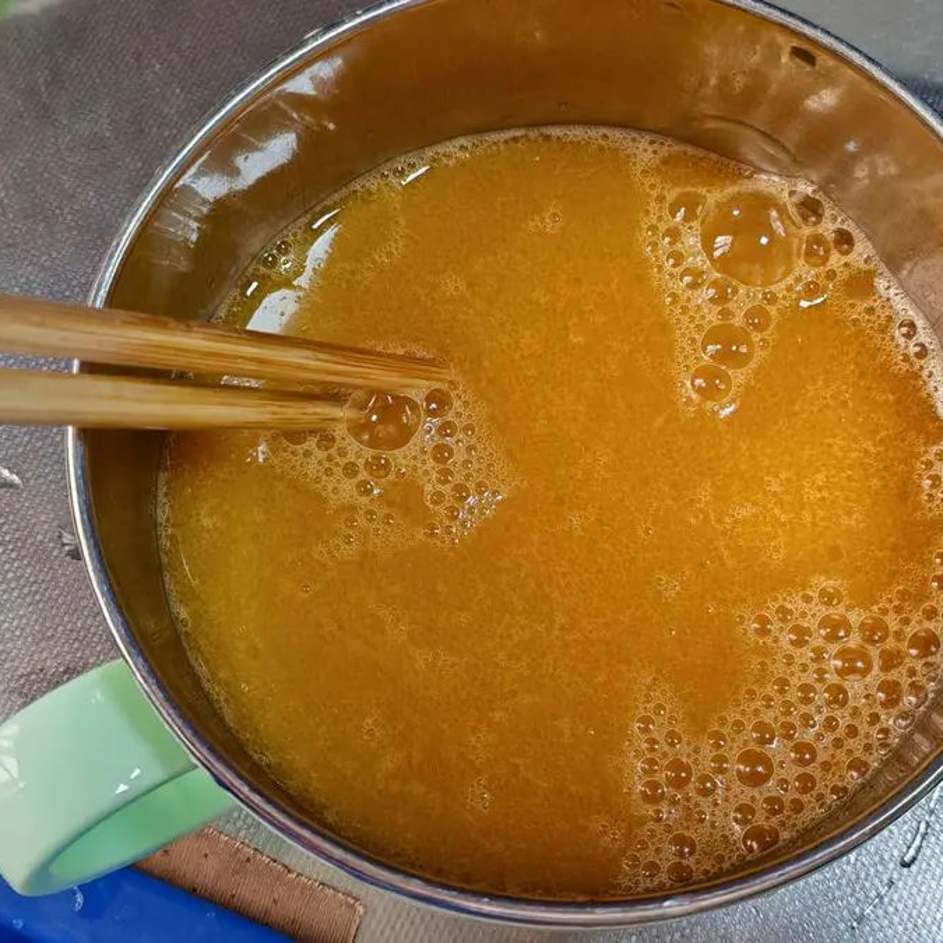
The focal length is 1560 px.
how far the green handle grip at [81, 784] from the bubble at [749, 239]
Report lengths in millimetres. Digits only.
138
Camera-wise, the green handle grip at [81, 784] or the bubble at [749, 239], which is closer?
green handle grip
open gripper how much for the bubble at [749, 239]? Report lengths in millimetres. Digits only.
16
